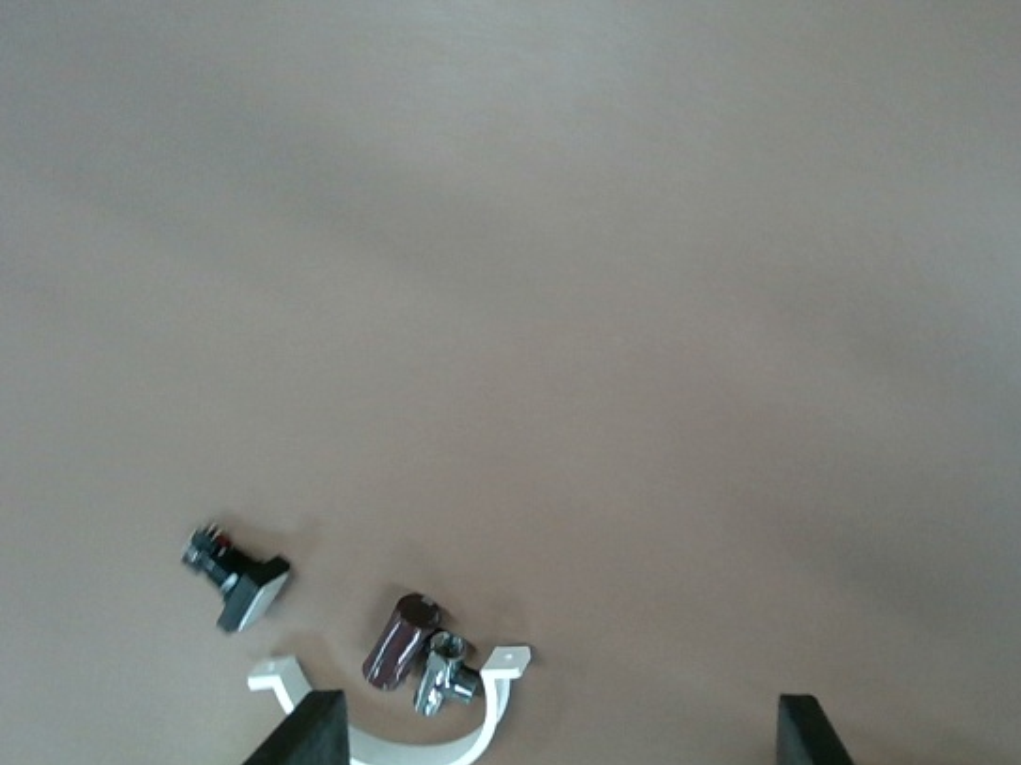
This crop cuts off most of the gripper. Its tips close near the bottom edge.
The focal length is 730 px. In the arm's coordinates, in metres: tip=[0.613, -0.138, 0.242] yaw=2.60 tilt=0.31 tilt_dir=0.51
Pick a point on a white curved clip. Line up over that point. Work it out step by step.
White curved clip: pixel (386, 760)
Going straight down, the gripper lands at: (658, 416)
Error right in the image ~ -0.189 m
Error up in the image ~ -0.257 m
Image right, in the arm's axes = (cos(yaw), sin(yaw)) = (cos(2.60), sin(2.60)) = (-0.857, 0.516)
Image up, in the arm's axes = (-sin(yaw), cos(yaw)) = (-0.516, -0.857)
Move = error right * image right + error up * image up = -0.189 * (-0.857, 0.516) + (-0.257) * (-0.516, -0.857) = (0.295, 0.123) m
Target = tip + move = (0.613, -0.138) + (0.295, 0.123) = (0.908, -0.015) m
Length of the move = sqrt(0.295**2 + 0.123**2) = 0.320 m
Lined up before moving (within 0.02 m)? 0.320 >= 0.02, so no
